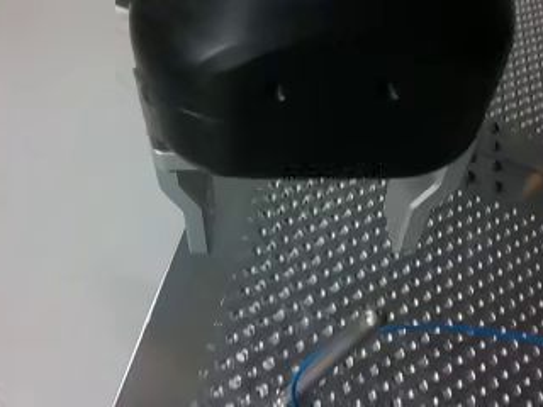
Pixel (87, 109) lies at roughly 47.2 cm from the camera.
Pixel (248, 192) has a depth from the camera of 45.9 cm.
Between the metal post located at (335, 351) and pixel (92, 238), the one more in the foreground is the metal post located at (335, 351).
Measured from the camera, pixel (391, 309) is 42.7 cm away.
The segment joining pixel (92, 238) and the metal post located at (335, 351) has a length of 22.0 cm.
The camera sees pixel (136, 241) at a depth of 40.7 cm.
